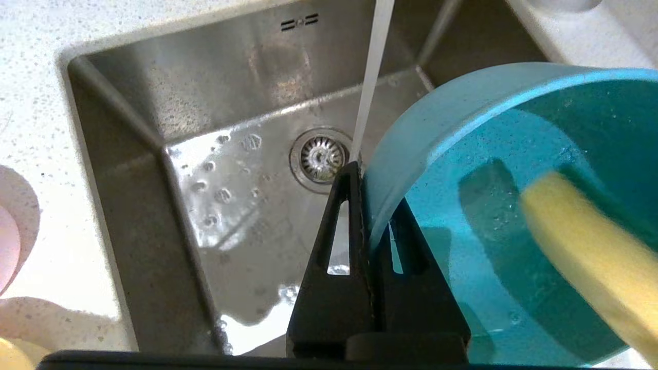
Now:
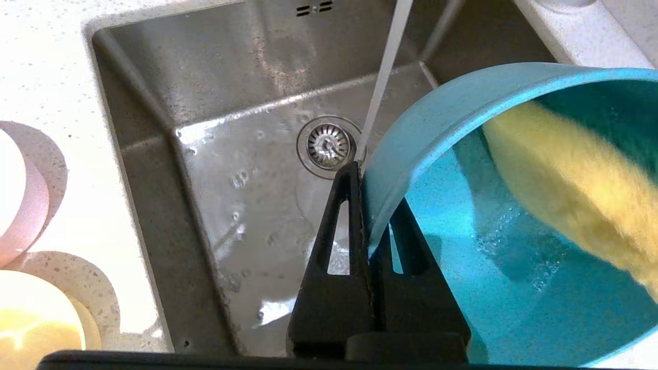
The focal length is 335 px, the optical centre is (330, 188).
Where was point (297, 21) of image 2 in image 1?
[282, 36]
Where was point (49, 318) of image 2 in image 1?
out of view
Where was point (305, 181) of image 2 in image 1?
[298, 196]
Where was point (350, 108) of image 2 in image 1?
[343, 119]
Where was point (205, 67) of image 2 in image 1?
[189, 86]
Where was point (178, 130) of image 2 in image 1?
[168, 148]
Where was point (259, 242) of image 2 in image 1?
[252, 261]
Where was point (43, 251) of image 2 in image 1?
[14, 297]
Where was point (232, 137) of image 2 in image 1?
[223, 153]
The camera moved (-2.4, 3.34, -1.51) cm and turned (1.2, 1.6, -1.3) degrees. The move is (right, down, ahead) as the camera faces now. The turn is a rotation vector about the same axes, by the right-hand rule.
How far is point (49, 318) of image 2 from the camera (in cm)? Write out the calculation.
Match in image 1: out of view, so can't triangulate
Estimated depth ≈ 23.0 cm
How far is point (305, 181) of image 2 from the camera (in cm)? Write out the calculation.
Match in image 1: (298, 196)
Lens distortion: small
With the camera's turn undone = (298, 196) rotated by (-1.2, -1.6, 1.3) degrees = (288, 202)
Shift in y = 202 - 181 = 21 px
Pixels from centre = 202 - 188 = 14 px
Depth = (focal length × move down - pixels from centre × move ahead) / shift = (335 × 3.34 - 14 × (-1.51)) / 21 = (1118.9 - (-21.14)) / 21 = 1140.04 / 21 = 54.3 cm
